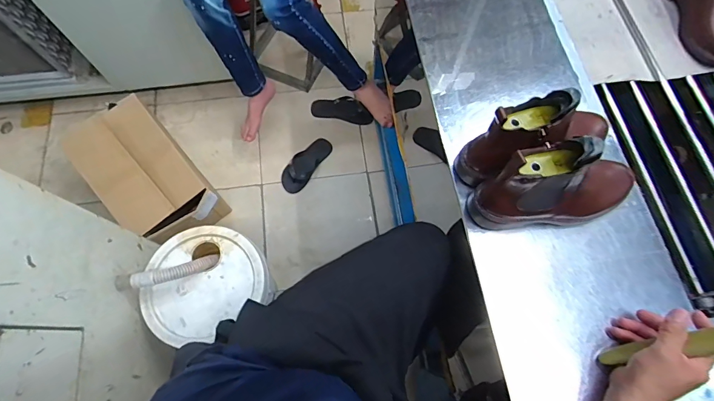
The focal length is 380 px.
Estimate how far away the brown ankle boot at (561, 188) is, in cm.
51.6
